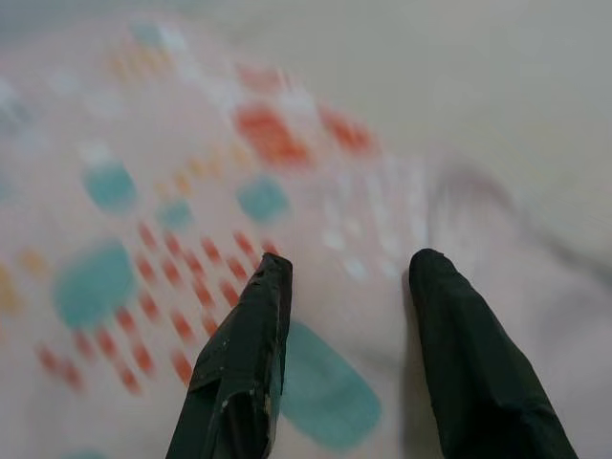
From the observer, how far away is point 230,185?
13.2cm

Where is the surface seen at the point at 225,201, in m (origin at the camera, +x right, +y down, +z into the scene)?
(-0.028, -0.009, 0.130)

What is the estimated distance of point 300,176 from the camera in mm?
127

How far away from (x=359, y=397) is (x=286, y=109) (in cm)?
10.7

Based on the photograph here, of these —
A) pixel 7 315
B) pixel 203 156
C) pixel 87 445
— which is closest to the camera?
pixel 87 445

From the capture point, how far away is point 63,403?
99 millimetres

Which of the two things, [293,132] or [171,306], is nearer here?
[171,306]

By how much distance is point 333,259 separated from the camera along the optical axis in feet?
0.374

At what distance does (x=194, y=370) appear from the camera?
75 mm

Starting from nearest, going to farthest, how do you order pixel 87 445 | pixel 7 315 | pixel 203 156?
pixel 87 445, pixel 7 315, pixel 203 156

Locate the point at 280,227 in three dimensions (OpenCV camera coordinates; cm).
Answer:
(-0.9, 0.0, 12.4)

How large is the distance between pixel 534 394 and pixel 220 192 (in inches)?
4.09

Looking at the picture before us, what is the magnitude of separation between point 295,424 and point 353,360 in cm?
2.0

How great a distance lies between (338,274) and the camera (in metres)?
0.109

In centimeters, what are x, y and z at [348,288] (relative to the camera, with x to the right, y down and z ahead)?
(1.1, 1.6, 10.6)

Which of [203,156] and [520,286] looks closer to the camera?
[520,286]

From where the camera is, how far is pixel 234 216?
126 millimetres

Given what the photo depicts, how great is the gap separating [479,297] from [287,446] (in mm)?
55

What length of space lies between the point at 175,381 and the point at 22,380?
0.042 m

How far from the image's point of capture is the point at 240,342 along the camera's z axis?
7.3 cm

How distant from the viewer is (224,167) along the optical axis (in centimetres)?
13.8

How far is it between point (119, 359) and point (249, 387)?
5.8 cm

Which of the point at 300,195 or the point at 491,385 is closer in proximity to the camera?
the point at 491,385
